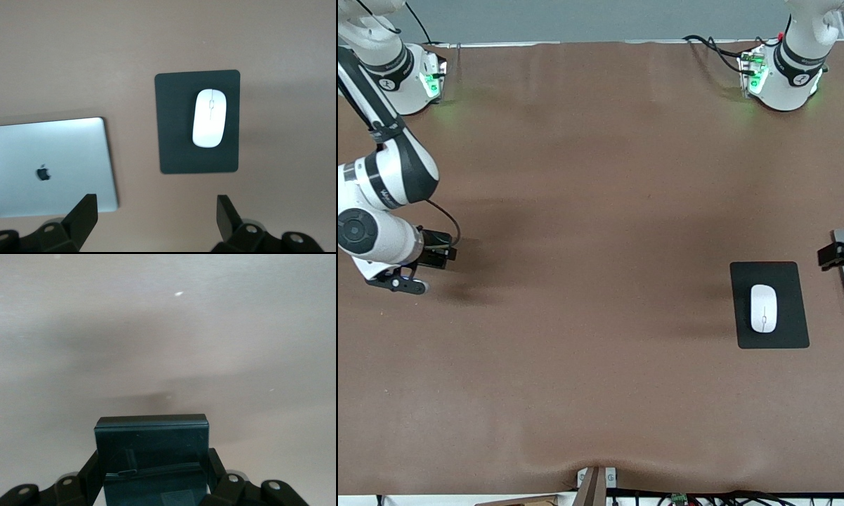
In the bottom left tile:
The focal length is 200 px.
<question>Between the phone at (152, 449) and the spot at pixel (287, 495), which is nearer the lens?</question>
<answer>the spot at pixel (287, 495)</answer>
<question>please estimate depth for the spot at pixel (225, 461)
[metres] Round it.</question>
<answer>around 0.24 m</answer>
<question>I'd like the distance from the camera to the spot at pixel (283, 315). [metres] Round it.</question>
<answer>around 0.18 m</answer>
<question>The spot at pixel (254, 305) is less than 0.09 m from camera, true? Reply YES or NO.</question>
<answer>NO</answer>
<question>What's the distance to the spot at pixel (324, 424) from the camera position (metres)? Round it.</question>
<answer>around 0.24 m</answer>
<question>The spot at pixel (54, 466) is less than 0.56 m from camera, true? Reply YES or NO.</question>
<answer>YES</answer>
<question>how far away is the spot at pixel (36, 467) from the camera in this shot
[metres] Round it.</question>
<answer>around 0.22 m</answer>
